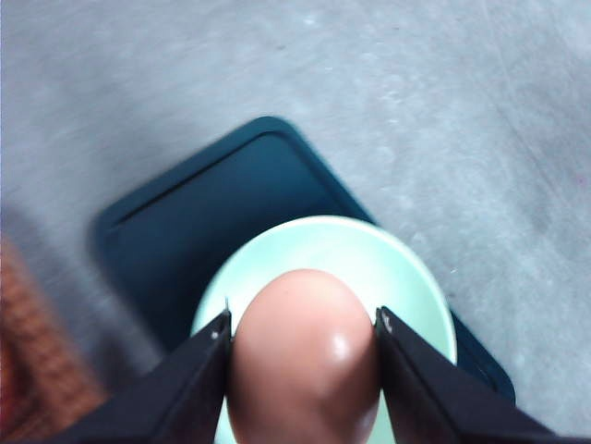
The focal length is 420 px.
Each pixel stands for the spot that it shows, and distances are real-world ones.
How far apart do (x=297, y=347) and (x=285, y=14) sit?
1.116 ft

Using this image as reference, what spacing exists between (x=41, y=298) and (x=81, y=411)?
0.10 m

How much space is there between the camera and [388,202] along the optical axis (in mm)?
318

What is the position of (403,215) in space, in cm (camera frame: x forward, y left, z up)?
(31.6, -7.2, 0.5)

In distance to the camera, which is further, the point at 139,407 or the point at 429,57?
the point at 429,57

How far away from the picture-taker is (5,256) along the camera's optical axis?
0.690 feet

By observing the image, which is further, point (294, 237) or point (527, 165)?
point (527, 165)

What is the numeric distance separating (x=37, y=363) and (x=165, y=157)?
0.16 meters

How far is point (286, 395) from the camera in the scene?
0.310 ft

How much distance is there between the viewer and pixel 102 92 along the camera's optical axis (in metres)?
0.32

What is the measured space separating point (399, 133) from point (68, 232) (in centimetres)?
25.2

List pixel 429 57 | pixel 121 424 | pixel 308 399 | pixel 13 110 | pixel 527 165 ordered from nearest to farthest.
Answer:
1. pixel 121 424
2. pixel 308 399
3. pixel 13 110
4. pixel 527 165
5. pixel 429 57

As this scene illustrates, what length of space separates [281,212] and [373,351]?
0.20 metres

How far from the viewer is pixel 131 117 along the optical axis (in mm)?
311

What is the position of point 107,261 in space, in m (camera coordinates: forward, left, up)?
(0.269, 0.127, -0.025)

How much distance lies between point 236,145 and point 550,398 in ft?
0.92

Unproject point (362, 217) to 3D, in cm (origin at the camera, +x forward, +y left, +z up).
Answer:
(30.3, -4.0, 0.3)

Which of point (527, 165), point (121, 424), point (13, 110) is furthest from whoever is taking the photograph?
point (527, 165)

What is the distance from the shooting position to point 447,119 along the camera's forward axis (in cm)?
35.2

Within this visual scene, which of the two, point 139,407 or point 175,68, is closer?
point 139,407

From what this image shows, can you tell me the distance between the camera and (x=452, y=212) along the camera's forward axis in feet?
1.06

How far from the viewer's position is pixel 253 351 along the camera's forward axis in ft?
0.33

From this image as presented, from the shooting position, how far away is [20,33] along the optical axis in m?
0.32
